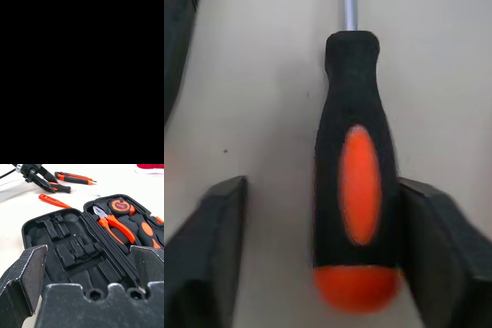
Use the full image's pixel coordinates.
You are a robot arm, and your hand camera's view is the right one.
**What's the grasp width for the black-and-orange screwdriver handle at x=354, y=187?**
The black-and-orange screwdriver handle at x=354, y=187: about 2.2 centimeters.

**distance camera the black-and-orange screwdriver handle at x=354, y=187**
Around 8.4 centimeters.

